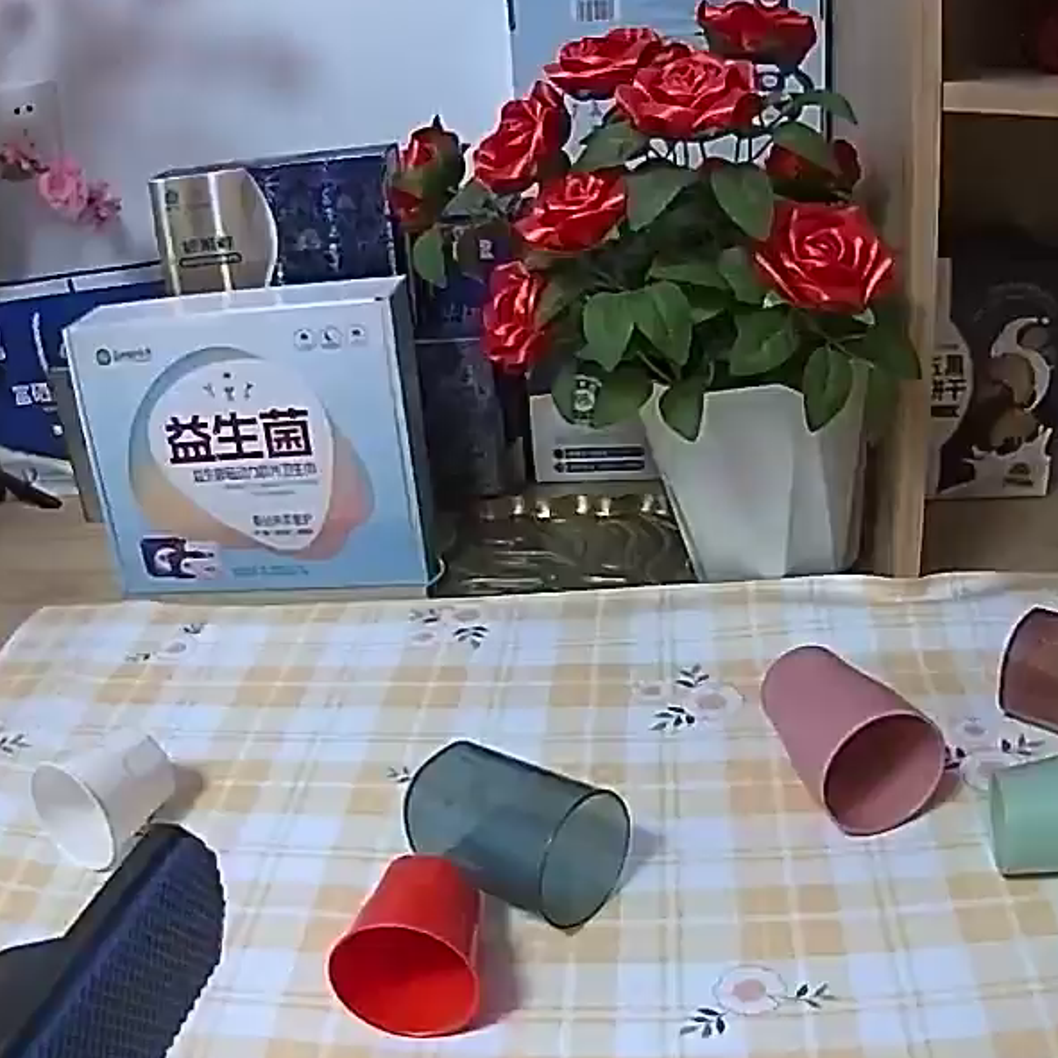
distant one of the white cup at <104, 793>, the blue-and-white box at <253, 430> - The blue-and-white box
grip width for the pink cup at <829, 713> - 0.06 meters
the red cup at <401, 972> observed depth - 0.45 meters
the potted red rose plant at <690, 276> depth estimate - 0.62 meters
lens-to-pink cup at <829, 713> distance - 0.55 meters
